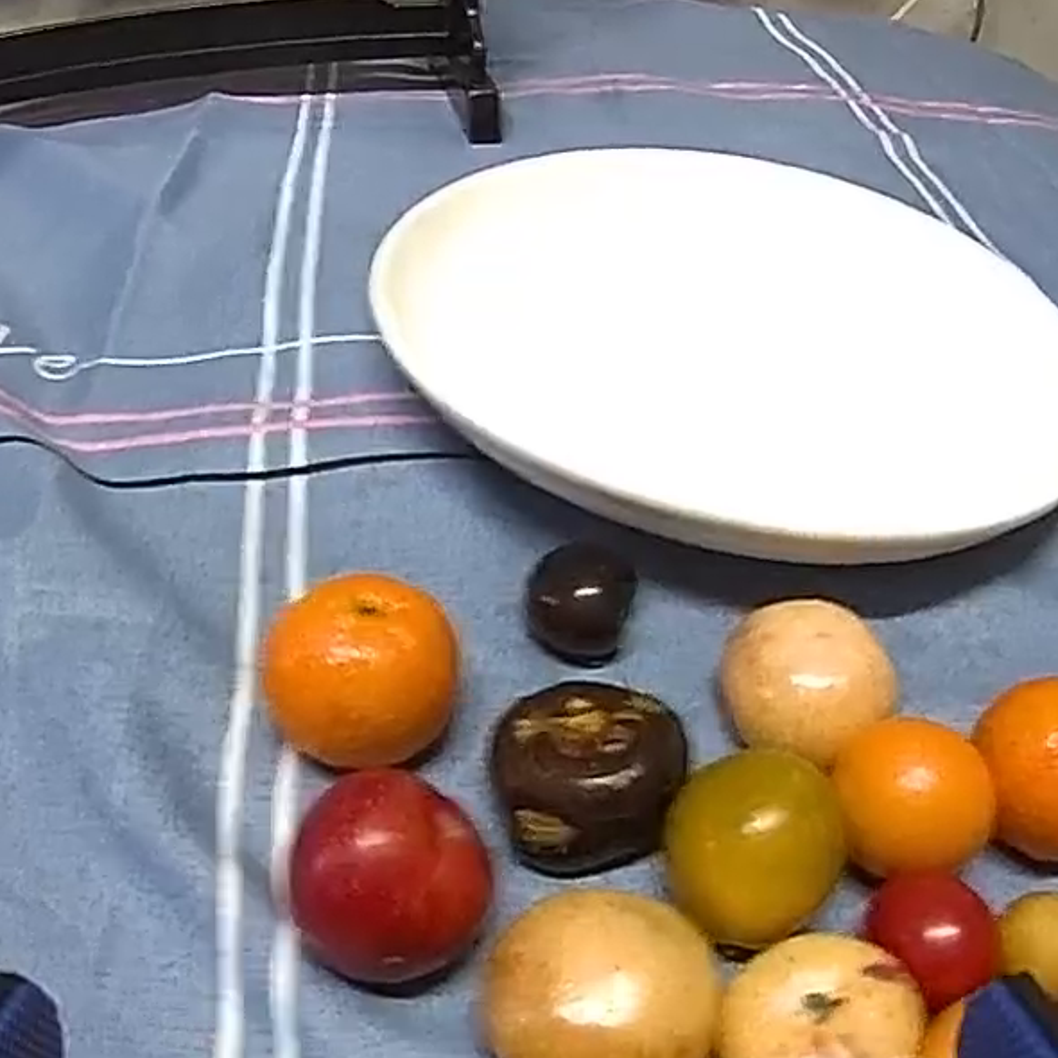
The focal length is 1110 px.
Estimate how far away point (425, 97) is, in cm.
57.5
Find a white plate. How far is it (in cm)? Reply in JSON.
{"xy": [737, 354], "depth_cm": 38.5}
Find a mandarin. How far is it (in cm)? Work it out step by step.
Location: (361, 671)
Edge pixels: (259, 672), (459, 672)
Apparent span = 459 - 259 = 200 px
True span ~ 4.6 cm
Distance = focal length * true span / apparent span = 1110 * 4.6 / 200 = 25.5 cm
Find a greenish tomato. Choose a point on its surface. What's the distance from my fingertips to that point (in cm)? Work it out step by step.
Where the fingertips would meet: at (499, 952), depth ~ 13.1 cm
Greenish tomato: at (755, 847), depth ~ 21.8 cm
Ahead = object depth - fingertip depth = 21.8 - 13.1 = 8.7 cm
Right of the fingertips ~ 5.2 cm
Down from the fingertips ~ 0.2 cm
Total distance = sqrt(ahead**2 + right**2 + down**2) = sqrt(8.7**2 + 5.2**2 + 0.2**2) = 10.1 cm
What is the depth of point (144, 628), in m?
0.28
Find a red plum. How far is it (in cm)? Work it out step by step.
Location: (391, 877)
Edge pixels: (322, 791), (452, 967)
Apparent span = sqrt((452 - 322)**2 + (967 - 791)**2) = 219 px
True span ~ 4.3 cm
Distance = focal length * true span / apparent span = 1110 * 4.3 / 219 = 21.8 cm
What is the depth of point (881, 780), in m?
0.23
